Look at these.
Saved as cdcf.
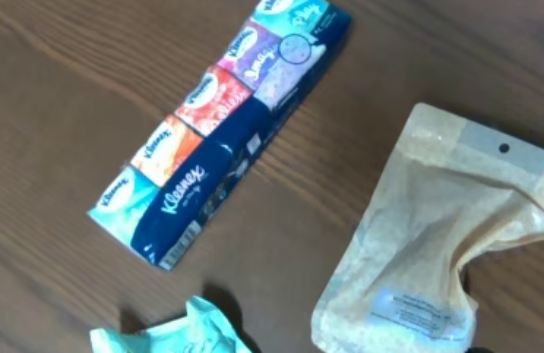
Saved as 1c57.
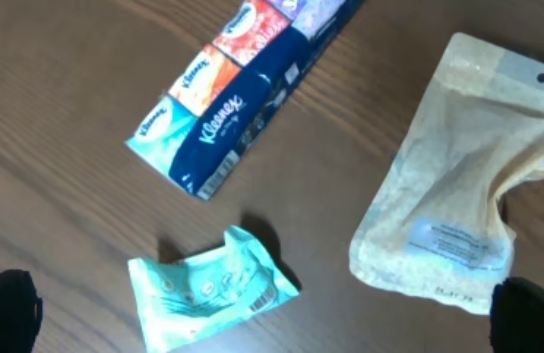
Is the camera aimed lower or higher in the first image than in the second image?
higher

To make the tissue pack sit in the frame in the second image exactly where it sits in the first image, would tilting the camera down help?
no

